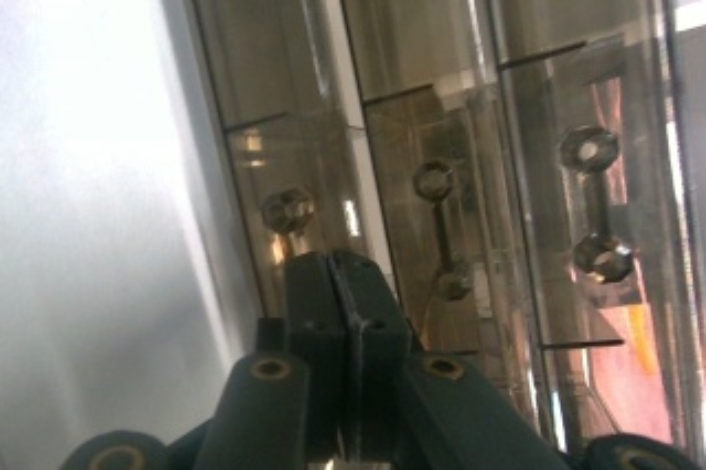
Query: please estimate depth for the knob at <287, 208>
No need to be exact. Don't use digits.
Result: ten centimetres
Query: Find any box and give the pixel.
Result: <479, 166>
